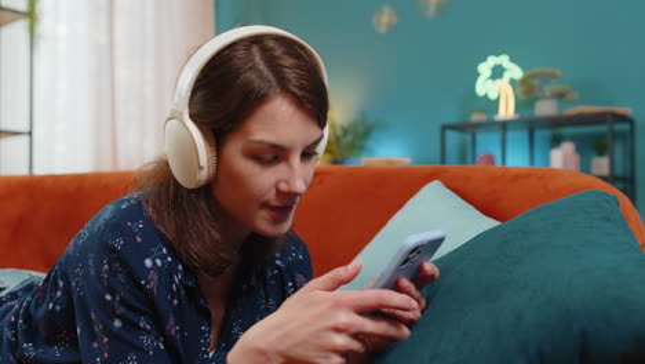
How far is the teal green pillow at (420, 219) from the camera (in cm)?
114.4
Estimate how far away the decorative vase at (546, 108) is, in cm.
356.2
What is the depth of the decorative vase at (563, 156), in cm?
351.2
